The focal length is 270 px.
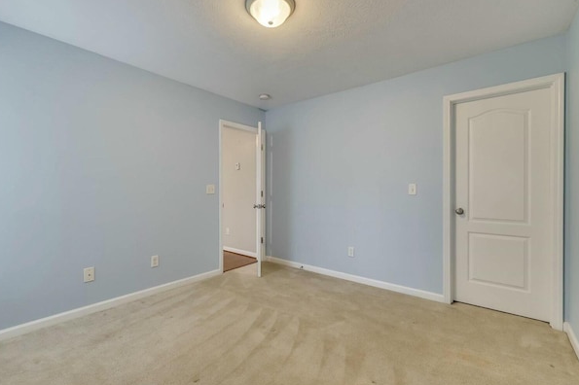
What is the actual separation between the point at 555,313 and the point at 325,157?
257cm

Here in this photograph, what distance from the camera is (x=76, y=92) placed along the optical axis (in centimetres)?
232

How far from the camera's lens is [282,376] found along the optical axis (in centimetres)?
160

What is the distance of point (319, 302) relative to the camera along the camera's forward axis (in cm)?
266

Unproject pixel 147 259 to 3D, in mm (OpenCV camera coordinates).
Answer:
(-1495, 702, 2802)

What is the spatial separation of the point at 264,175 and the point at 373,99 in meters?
1.87

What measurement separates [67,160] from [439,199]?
342 centimetres

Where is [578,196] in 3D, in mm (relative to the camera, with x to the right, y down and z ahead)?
(1954, 31, 1894)

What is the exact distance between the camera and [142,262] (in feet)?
9.06

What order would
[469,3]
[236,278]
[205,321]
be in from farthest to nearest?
[236,278]
[205,321]
[469,3]

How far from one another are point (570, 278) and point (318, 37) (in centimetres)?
263

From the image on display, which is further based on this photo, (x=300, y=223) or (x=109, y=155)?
(x=300, y=223)

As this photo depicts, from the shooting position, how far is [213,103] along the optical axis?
345 centimetres

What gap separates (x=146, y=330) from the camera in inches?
82.8

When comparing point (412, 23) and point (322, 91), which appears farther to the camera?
point (322, 91)

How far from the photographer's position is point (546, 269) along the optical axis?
7.57 ft

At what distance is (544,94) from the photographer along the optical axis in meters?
2.31

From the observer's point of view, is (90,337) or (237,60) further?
(237,60)

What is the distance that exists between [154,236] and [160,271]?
394 millimetres

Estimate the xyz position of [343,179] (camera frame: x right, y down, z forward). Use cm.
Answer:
(67, -16, 342)

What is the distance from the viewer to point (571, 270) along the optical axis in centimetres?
203

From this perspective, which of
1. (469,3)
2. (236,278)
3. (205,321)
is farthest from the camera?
(236,278)

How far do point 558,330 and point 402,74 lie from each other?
261cm
